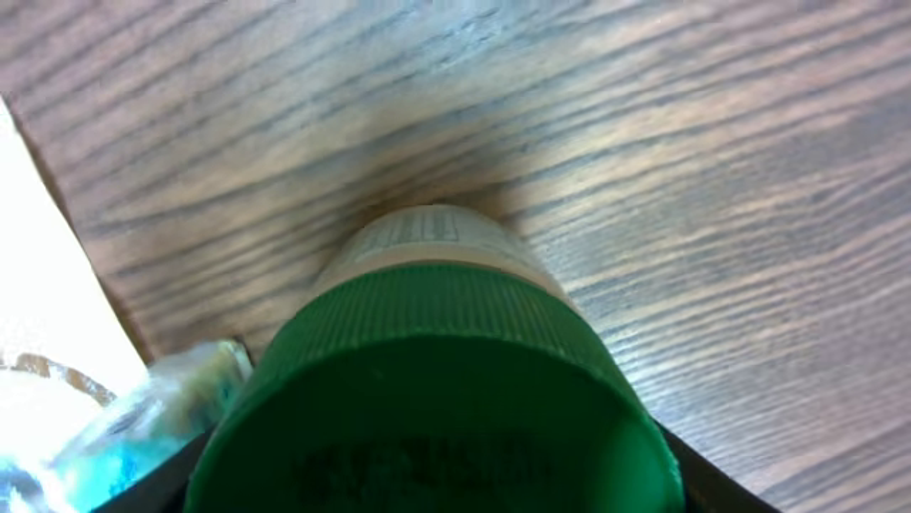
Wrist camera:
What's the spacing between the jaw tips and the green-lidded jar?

0.046 m.

